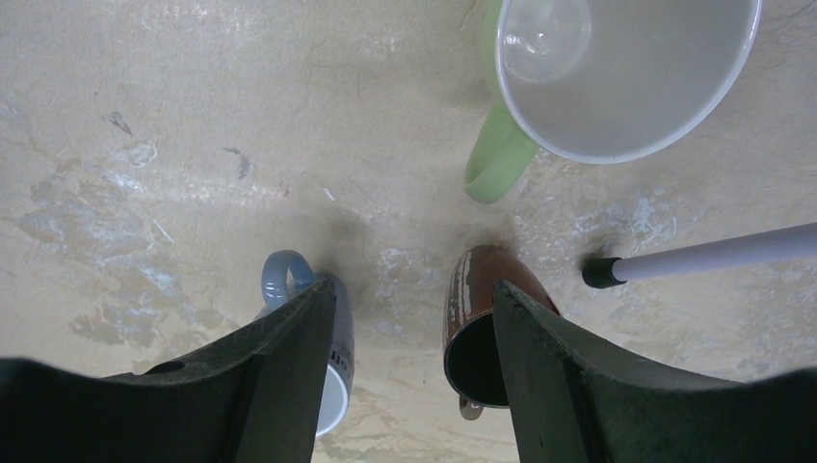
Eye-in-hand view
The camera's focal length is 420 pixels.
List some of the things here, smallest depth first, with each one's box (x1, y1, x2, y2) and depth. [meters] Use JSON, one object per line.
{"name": "white rod", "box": [612, 223, 817, 282], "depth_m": 0.168}
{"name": "green mug", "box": [464, 0, 762, 204], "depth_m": 0.214}
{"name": "brown mug", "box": [443, 245, 559, 420], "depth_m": 0.237}

